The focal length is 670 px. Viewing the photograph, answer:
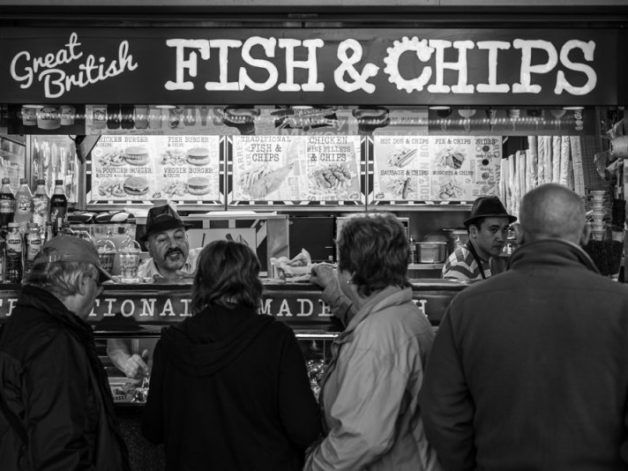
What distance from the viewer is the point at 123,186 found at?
771 cm

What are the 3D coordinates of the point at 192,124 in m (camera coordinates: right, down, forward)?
(-0.81, -0.74, 4.48)

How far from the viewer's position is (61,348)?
2.56m

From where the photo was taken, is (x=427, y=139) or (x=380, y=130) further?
(x=427, y=139)

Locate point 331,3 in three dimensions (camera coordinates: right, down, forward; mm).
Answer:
(104, -1403, 4071)

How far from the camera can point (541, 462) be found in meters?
2.28

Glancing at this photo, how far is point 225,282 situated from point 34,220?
2.50 meters

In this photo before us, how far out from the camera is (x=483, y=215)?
17.9 feet

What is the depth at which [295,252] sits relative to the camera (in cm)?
754

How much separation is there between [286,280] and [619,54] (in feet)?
8.39

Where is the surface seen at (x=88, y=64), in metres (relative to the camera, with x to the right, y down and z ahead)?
(-1.43, -1.09, 4.27)

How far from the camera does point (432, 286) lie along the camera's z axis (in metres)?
4.12

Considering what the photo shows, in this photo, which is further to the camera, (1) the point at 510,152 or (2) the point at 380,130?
(1) the point at 510,152

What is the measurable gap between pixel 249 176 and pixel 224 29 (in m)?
3.54

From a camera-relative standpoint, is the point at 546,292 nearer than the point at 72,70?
Yes

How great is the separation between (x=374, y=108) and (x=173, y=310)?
1.81 metres

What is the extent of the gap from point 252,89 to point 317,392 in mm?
1917

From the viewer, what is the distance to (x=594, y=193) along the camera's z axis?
180 inches

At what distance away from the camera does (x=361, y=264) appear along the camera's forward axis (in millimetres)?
2761

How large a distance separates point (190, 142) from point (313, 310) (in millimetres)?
4243

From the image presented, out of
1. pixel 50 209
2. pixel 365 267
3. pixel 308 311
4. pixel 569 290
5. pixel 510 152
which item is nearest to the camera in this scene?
pixel 569 290

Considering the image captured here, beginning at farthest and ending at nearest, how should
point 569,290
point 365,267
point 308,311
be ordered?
1. point 308,311
2. point 365,267
3. point 569,290

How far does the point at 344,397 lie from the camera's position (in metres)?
2.57
